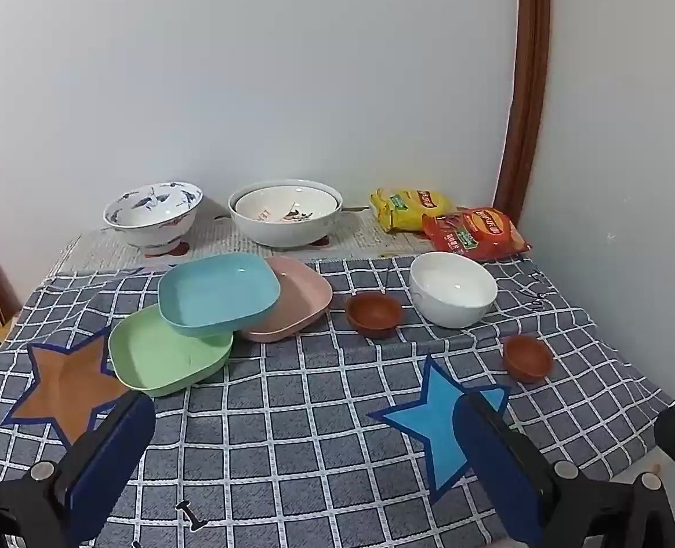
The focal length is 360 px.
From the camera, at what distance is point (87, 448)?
64 millimetres

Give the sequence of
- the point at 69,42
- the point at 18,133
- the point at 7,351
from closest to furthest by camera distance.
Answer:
the point at 7,351 → the point at 69,42 → the point at 18,133

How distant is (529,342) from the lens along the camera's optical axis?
0.406 meters

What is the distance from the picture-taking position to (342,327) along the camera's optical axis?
446 millimetres

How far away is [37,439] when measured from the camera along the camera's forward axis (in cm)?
24.9

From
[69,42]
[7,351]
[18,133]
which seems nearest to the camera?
[7,351]

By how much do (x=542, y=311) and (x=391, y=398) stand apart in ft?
0.922

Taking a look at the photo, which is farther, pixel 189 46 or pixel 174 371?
pixel 189 46

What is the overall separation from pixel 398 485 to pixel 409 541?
0.056 m

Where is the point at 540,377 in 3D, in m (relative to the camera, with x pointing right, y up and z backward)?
(0.244, -0.118, -0.361)

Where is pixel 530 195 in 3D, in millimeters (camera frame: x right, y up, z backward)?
(463, 190, -748)

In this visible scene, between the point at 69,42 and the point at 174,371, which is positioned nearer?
the point at 174,371

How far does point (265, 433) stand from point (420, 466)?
152mm

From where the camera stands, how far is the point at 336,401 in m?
0.354

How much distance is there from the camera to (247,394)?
340 millimetres

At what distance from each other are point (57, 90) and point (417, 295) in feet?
2.427

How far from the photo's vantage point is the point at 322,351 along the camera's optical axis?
1.332 ft

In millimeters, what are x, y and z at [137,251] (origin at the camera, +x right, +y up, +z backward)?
(-356, 44, -567)

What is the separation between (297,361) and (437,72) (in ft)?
2.061

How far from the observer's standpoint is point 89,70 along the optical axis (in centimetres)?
46.6

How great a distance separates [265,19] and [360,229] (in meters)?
0.440

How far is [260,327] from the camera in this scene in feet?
1.361

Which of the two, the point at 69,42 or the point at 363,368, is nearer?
the point at 363,368
